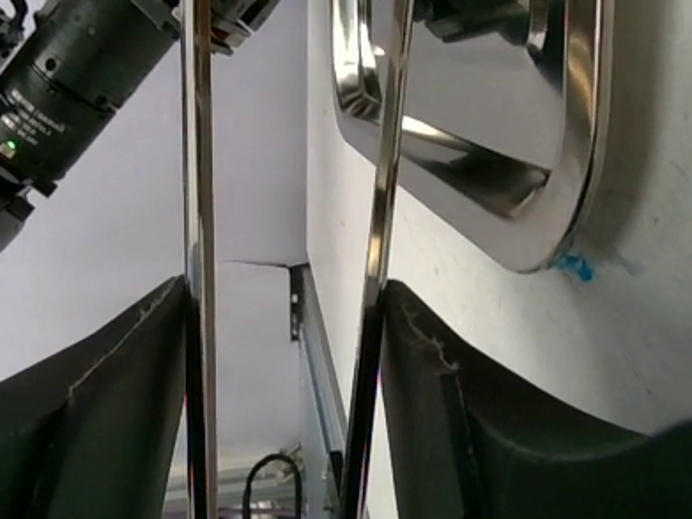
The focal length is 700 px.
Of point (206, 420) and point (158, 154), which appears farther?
point (158, 154)

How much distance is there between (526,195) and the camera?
150mm

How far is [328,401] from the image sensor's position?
0.59 metres

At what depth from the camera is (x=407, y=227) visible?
0.900 feet

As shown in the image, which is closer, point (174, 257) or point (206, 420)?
point (206, 420)

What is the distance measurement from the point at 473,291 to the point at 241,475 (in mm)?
705

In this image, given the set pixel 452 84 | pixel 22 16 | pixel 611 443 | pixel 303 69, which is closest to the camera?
pixel 611 443

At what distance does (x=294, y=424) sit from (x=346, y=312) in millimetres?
417

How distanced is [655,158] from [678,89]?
0.01 metres

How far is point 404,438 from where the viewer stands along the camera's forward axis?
0.11 meters

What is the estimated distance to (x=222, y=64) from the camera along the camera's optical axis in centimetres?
54.9

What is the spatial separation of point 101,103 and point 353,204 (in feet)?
0.47

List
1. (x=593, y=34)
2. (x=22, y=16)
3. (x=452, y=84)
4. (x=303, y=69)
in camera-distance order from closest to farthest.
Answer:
1. (x=593, y=34)
2. (x=452, y=84)
3. (x=22, y=16)
4. (x=303, y=69)

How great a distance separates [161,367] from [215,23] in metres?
0.24

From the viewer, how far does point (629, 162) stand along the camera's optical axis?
4.80 inches

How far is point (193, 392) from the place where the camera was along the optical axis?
0.13m

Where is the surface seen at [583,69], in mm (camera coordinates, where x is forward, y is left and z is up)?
(117, -40, 32)

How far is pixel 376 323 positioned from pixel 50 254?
0.56 m

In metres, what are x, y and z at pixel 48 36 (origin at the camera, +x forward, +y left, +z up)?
(0.320, 0.143, 0.107)

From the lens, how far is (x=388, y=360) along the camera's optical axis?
13.0 centimetres

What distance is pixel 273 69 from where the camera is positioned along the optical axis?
55.9 centimetres

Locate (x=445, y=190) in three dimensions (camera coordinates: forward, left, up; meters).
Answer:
(0.187, -0.026, 0.019)
